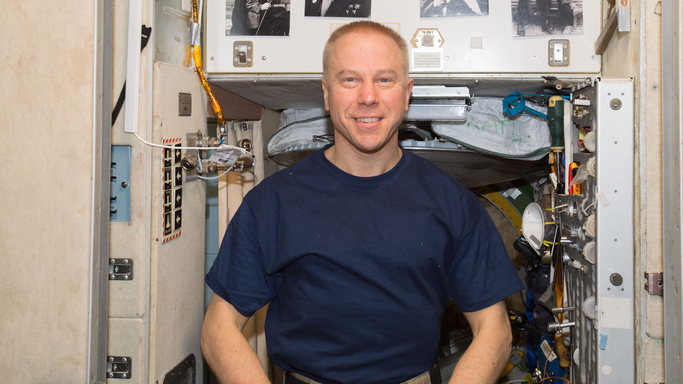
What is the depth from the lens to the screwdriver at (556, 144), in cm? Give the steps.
Edges: (555, 95), (556, 192)
True size across the line of sight ≈ 21.4 cm
Apparent size = √((556 - 555)² + (192 - 95)²) = 97 px
Focal length ≈ 510 px
Depth = focal length × true size / apparent size = 510 × 21.4 / 97 = 112.5 cm
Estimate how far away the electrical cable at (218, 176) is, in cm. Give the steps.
Edges: (196, 176), (230, 170)
True size across the line of sight ≈ 8.2 cm
Apparent size = √((230 - 196)² + (176 - 170)²) = 35 px
Depth = focal length × true size / apparent size = 510 × 8.2 / 35 = 119.5 cm
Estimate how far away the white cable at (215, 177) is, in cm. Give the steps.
Edges: (196, 176), (228, 171)
True size across the line of sight ≈ 7.7 cm
Apparent size = √((228 - 196)² + (176 - 171)²) = 32 px
Depth = focal length × true size / apparent size = 510 × 7.7 / 32 = 122.7 cm
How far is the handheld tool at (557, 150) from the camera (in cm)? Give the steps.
Edges: (555, 95), (556, 191)
True size across the line of sight ≈ 21.4 cm
Apparent size = √((556 - 555)² + (191 - 95)²) = 96 px
Depth = focal length × true size / apparent size = 510 × 21.4 / 96 = 113.7 cm
